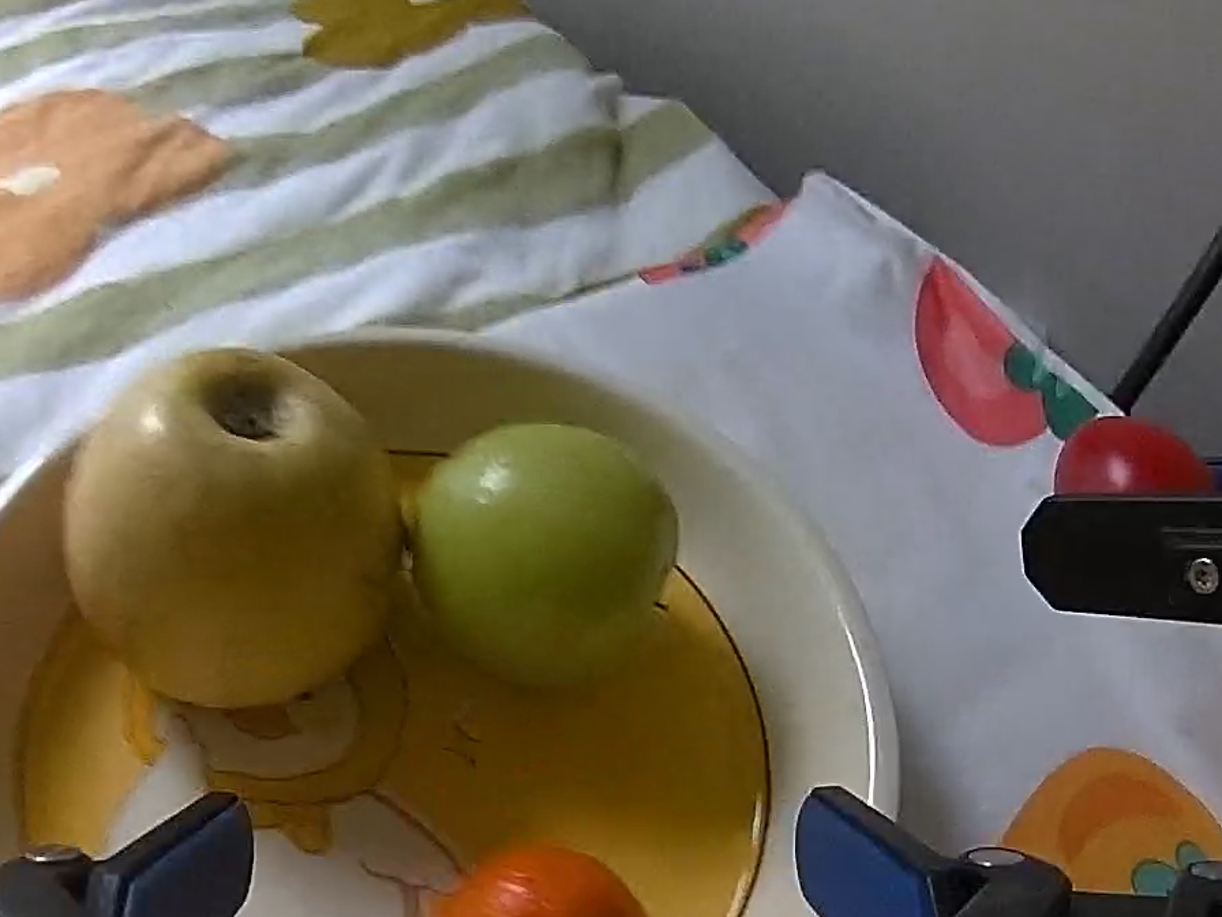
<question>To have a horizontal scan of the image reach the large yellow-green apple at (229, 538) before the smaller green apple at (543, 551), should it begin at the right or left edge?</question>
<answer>Left.</answer>
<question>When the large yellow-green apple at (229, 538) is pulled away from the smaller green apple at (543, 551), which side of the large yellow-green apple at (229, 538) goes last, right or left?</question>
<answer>Right.</answer>
